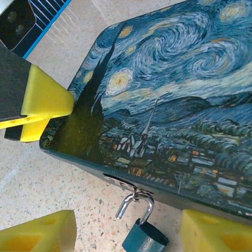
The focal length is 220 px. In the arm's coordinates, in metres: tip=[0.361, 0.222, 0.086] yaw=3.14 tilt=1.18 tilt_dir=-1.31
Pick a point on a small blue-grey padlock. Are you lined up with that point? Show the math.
Small blue-grey padlock: at (146, 241)
Where the gripper would land if it went straight down: (129, 221)
Error right in the picture ≈ -0.021 m (as if seen from straight overhead; perspective puts the point's pixel right of the landing spot)
Error up in the picture ≈ 0.004 m
Picture right, in the arm's axes = (cos(yaw), sin(yaw)) = (cos(3.14), sin(3.14)) = (-1.000, 0.002)
Picture up, in the arm's axes = (-sin(yaw), cos(yaw)) = (-0.002, -1.000)
Move = error right * picture right + error up * picture up = -0.021 * (-1.000, 0.002) + 0.004 * (-0.002, -1.000) = (0.021, -0.004) m
Goal = tip + move = (0.361, 0.222) + (0.021, -0.004) = (0.382, 0.218) m
Distance to move = sqrt(0.021^2 + (-0.004)^2) = 0.021 m
Lined up (within 0.02 m)? 0.021 >= 0.02, so no
